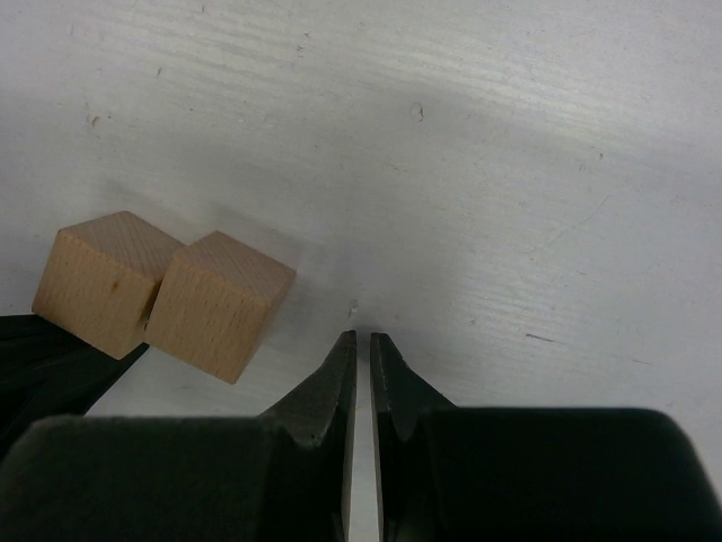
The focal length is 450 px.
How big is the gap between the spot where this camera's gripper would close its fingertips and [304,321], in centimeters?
2.1

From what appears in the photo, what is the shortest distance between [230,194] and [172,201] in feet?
0.07

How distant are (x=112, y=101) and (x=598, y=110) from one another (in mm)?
143

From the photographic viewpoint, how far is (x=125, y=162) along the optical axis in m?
0.14

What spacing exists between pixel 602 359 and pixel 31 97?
200 mm

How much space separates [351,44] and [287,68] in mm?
20

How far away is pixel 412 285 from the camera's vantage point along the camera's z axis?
0.472ft

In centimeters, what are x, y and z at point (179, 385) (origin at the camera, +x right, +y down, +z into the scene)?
(-7.0, 4.0, 16.4)

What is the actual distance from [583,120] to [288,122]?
0.09m

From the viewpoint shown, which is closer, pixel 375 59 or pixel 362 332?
pixel 375 59

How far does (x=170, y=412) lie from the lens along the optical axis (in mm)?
168

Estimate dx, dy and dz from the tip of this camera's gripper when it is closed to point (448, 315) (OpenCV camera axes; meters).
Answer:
(0.027, -0.006, -0.004)

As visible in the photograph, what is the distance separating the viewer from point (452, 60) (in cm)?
12.3

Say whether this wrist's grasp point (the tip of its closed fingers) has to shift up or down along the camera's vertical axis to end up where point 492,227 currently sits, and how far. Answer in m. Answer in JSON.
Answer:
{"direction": "up", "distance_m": 0.033}

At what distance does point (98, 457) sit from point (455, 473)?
2.6 cm

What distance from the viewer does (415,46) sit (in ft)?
0.40

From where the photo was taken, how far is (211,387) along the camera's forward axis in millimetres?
163

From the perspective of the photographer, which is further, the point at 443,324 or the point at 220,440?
the point at 443,324

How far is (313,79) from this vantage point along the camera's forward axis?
127mm

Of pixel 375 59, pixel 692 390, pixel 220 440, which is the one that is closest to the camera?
pixel 220 440

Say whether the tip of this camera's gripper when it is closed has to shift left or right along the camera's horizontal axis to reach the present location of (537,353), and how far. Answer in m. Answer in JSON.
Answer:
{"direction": "right", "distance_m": 0.057}

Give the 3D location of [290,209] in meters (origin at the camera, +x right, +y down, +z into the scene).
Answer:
(-0.025, -0.022, 0.140)

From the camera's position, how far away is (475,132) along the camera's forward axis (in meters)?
0.13

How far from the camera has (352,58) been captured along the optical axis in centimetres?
12.5

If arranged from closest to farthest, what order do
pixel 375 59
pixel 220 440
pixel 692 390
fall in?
1. pixel 220 440
2. pixel 375 59
3. pixel 692 390

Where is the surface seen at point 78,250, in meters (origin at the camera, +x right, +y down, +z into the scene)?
(-0.080, -0.008, 0.120)
